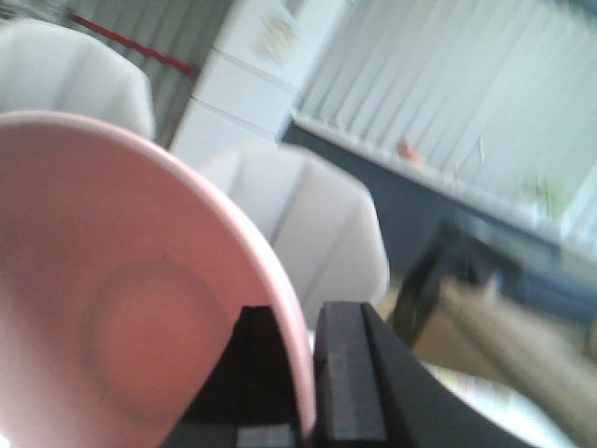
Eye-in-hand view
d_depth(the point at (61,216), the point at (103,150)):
2.3 centimetres.
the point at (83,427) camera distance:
14.9 centimetres.
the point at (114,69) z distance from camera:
131.8 centimetres.
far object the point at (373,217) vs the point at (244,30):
The point at (244,30).
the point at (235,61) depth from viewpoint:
285.8 centimetres.
